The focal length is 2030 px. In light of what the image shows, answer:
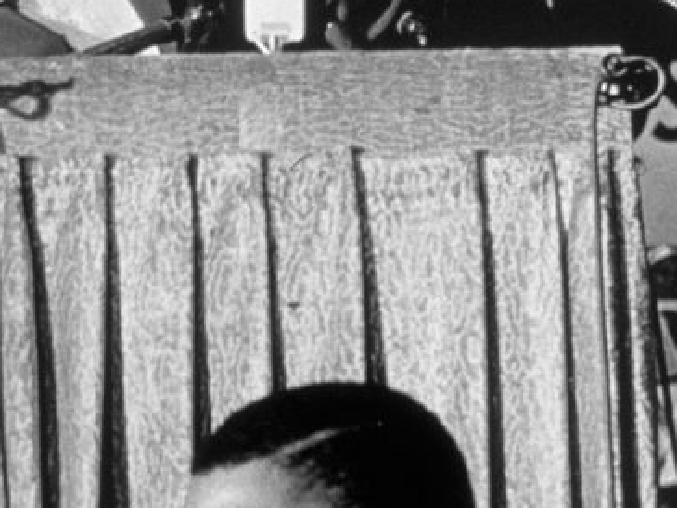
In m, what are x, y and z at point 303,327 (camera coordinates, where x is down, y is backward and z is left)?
(0.09, -2.46, 0.04)

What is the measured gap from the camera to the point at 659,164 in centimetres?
682

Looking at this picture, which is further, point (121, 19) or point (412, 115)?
point (121, 19)

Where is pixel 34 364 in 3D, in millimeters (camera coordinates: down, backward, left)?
(133, -2426, 365)

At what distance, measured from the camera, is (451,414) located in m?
2.42

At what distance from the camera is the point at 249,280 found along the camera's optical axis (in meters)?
2.45

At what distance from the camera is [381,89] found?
2505mm

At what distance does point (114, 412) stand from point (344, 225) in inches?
14.1

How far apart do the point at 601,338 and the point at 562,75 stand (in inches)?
12.8

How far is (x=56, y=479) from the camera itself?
2436 mm

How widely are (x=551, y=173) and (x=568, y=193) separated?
0.03 meters

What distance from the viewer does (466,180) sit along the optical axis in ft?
8.14

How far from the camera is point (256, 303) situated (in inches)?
96.1

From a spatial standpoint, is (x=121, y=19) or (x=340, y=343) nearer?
(x=340, y=343)

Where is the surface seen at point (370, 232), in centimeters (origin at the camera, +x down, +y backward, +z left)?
(-3, -248, -4)

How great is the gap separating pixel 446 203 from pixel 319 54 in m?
0.24

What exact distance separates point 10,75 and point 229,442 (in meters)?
0.59

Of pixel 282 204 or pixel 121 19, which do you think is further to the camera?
pixel 121 19

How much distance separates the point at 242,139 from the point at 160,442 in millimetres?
383

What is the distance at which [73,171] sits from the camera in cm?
248

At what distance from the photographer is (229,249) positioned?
2.46m
